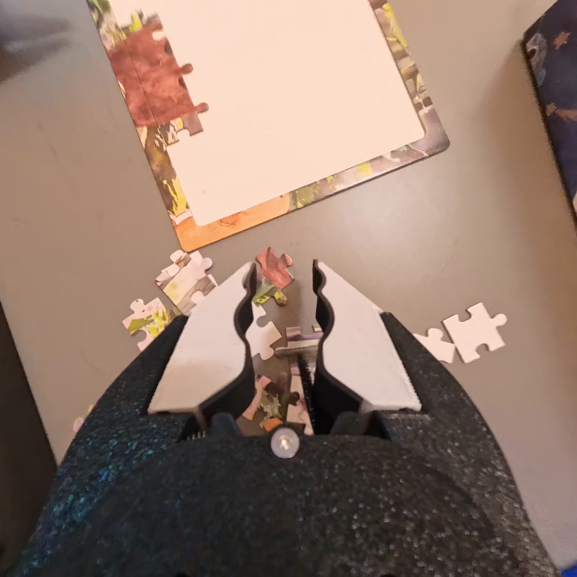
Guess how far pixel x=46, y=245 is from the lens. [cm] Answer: Somewhere near 18.1 centimeters.
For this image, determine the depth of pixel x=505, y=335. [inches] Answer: The camera is 6.9 inches from pixel x=505, y=335.
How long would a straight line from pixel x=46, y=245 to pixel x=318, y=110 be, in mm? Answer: 229 millimeters
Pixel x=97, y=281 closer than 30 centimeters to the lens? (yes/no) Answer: yes
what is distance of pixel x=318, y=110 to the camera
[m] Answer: Its depth is about 0.185 meters.
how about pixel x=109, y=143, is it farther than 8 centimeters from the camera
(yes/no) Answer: yes
